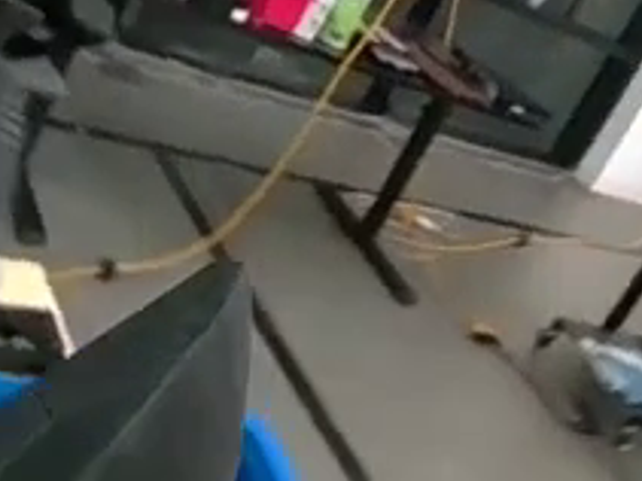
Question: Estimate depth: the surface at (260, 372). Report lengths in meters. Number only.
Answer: 2.834

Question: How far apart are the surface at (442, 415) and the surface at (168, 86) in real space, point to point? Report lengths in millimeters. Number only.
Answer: 1849

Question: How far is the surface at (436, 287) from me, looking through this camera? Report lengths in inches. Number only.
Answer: 151.3

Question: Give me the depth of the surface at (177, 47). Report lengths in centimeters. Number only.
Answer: 411.6

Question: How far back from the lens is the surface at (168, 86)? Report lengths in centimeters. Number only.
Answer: 411.1

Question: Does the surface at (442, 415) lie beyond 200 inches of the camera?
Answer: No.

